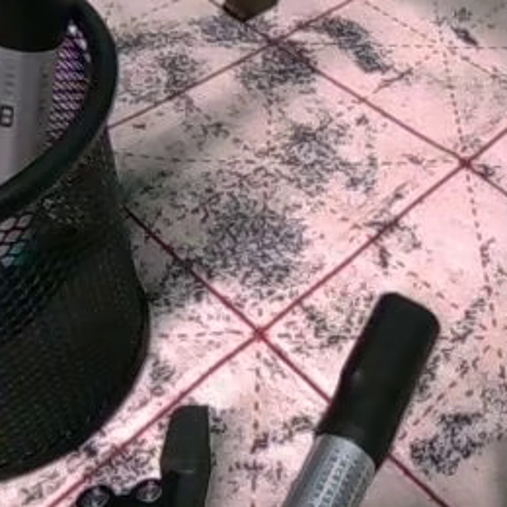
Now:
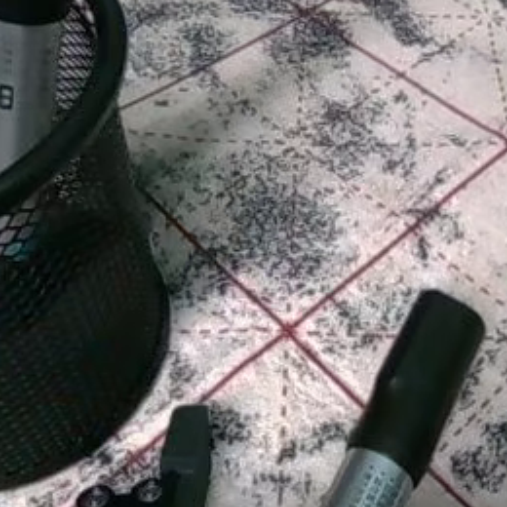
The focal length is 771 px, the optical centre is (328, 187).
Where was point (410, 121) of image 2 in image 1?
[371, 142]
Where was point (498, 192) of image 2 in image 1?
[452, 205]
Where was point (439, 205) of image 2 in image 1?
[398, 218]
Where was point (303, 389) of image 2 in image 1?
[274, 385]
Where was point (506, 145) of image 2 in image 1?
[459, 163]
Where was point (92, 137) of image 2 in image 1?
[88, 151]
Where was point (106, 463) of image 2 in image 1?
[91, 455]
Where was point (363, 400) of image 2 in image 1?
[329, 395]
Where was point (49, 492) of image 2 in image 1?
[39, 483]
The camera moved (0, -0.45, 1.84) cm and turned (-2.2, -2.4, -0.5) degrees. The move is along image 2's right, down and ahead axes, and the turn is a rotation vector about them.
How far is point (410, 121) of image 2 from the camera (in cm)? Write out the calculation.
Same point in image 1: (371, 142)
Lens distortion: small
Corrected for the turn = (371, 142) rotated by (2.2, 2.4, 0.5) degrees = (404, 113)
Parallax in y = 113 - 121 = -8 px, too small to triangulate
Estimated depth ≈ 25.1 cm
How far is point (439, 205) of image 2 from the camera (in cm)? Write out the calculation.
Same point in image 1: (398, 218)
Lens distortion: small
Corrected for the turn = (398, 218) rotated by (2.2, 2.4, 0.5) degrees = (430, 189)
Parallax in y = 189 - 205 = -16 px
Pixels from centre = 189 - 187 = 2 px
Depth = (focal length · move down - pixels from centre · move ahead) / parallax = (771 · (-0.45) - 2 · 1.84) / (-16) = (-346.95 - 3.68) / (-16) = -350.63 / (-16) = 21.9 cm
